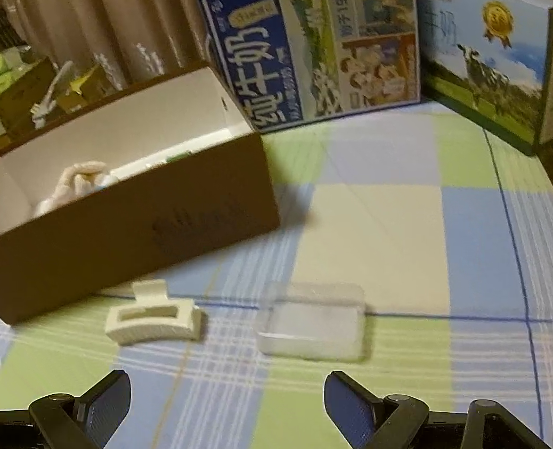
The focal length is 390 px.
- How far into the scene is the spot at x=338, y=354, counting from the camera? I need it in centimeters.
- About 30.1cm.
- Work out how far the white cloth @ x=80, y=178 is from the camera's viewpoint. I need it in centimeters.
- The white cloth @ x=80, y=178 sits about 48.5cm away.
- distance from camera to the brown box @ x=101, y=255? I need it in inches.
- 14.3in, roughly.
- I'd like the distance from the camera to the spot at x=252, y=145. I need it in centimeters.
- The depth is 34.5cm.
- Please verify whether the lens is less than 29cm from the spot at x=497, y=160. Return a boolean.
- False
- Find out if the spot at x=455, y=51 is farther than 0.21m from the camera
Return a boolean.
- True
